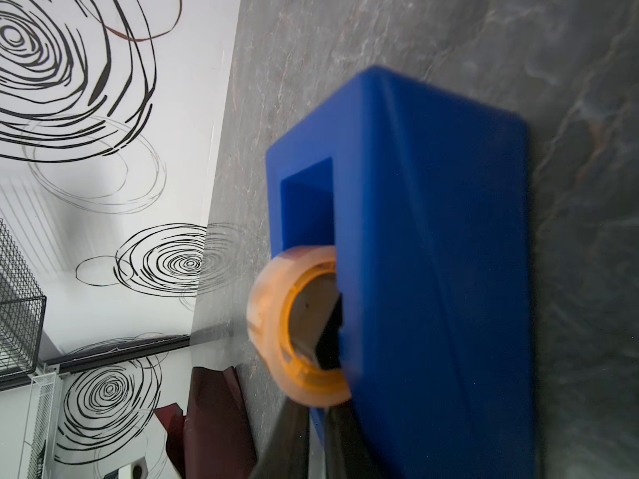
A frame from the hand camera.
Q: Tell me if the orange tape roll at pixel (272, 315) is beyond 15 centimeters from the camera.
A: no
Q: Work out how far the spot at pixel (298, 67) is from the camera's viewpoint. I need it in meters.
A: I'd say 0.214 meters.
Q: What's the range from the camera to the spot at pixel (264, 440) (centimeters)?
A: Close to 31.7 centimeters.
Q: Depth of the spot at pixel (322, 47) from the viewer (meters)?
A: About 0.184 meters from the camera.
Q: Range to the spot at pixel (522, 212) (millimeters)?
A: Its depth is about 80 millimeters.
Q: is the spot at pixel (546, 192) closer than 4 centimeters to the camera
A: no
